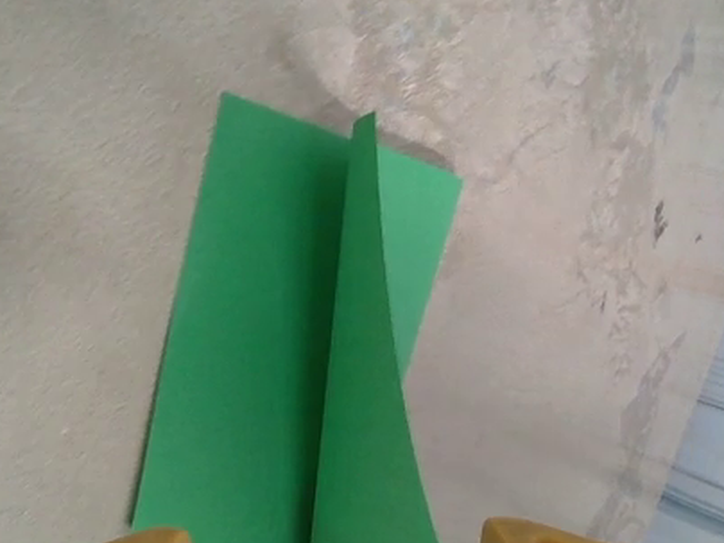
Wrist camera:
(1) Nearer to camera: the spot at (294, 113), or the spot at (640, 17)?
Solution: the spot at (294, 113)
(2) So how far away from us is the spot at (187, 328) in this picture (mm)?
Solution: 153 mm
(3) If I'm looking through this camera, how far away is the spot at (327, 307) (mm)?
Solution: 189 mm
